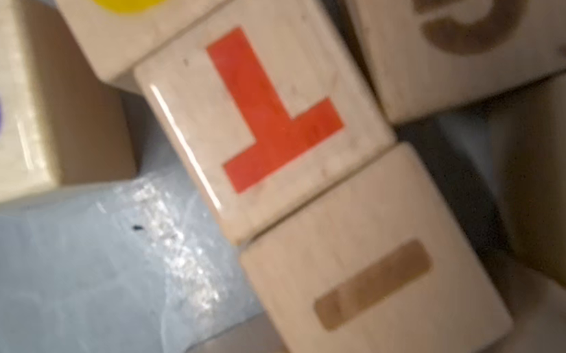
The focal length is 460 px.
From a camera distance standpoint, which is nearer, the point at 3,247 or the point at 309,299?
the point at 309,299

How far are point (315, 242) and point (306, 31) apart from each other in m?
0.028

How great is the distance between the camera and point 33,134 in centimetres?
7.0

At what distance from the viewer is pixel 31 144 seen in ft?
0.230

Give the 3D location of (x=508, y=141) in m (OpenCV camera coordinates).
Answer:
(0.040, -0.006, 0.081)

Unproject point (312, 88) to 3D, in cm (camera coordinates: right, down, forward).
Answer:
(0.4, -1.2, 6.6)

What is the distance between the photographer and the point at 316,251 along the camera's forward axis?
0.066 meters

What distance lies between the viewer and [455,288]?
0.064 m

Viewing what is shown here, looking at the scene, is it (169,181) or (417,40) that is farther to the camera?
(169,181)

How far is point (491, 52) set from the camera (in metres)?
0.063

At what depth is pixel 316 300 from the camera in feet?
0.218

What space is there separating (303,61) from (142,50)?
24mm

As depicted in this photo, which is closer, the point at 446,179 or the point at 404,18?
the point at 404,18

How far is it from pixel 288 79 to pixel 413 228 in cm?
2.7

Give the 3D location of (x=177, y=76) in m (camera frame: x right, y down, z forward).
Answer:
(-0.015, -0.014, 0.068)

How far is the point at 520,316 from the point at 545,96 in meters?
0.030

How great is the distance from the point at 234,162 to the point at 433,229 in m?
0.030

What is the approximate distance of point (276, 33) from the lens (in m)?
0.067

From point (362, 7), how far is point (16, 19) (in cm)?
5.1

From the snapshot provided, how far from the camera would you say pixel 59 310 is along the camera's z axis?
0.334 feet

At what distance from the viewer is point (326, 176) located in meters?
0.066
